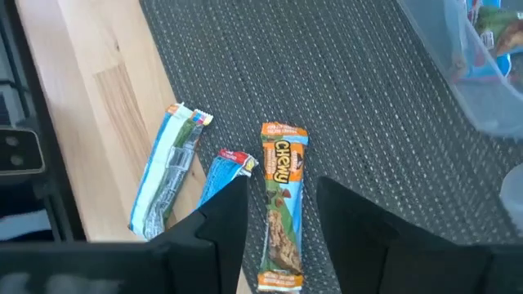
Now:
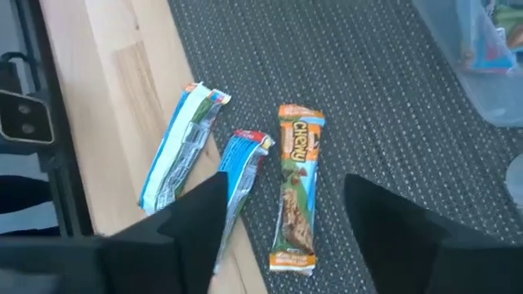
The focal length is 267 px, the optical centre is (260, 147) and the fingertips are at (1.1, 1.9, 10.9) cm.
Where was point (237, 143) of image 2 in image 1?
[220, 164]
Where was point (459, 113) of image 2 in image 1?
[451, 124]
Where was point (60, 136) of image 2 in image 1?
[50, 161]
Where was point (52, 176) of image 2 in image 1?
[47, 202]
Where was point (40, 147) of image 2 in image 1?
[32, 174]
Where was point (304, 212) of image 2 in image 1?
[288, 234]
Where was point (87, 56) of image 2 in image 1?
[72, 80]
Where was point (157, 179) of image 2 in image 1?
[144, 204]
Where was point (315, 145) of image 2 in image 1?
[298, 165]
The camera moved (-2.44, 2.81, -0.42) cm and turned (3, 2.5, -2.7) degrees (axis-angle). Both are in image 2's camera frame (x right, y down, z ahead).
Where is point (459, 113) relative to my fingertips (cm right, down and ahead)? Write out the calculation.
Match in image 1: (451, 124)
Lens distortion: small
Corrected for the turn = (451, 124) rotated by (-3, -2.5, 2.7) degrees = (434, 147)
Disparity in y = 147 - 113 = 34 px
Pixels from centre = 147 - 147 = 0 px
Depth = (focal length * move down - pixels from centre * move ahead) / disparity = (267 * 2.81 - 0 * (-0.42)) / 34 = (750.27 - 0) / 34 = 750.27 / 34 = 22.1 cm
Right of the camera: about 16.7 cm
Down from the camera: about -2.8 cm
Offset = (right, down, depth) - fingertips = (16.7, -2.8, 22.1) - (1.1, 1.9, 10.9) = (15.6, -4.7, 11.2) cm
Would the fingertips close on that exact spot? no
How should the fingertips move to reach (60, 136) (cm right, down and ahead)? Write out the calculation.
Match in image 1: (50, 161)
Lens distortion: small
Corrected for the turn = (50, 161) rotated by (-3, -2.5, 2.7) degrees = (29, 165)
Disparity in x = 29 - 60 = -31 px
Pixels from centre = 29 - 260 = -231 px
Depth = (focal length * move right - pixels from centre * move ahead) / disparity = (267 * (-2.44) - (-231) * (-0.42)) / (-31) = (-651.48 - 97.02) / (-31) = -748.5 / (-31) = 24.1 cm
Right of the camera: about -18.3 cm
Down from the camera: about -1.0 cm
Offset = (right, down, depth) - fingertips = (-18.3, -1.0, 24.1) - (1.1, 1.9, 10.9) = (-19.4, -2.9, 13.2) cm
Would the fingertips close on that exact spot? no
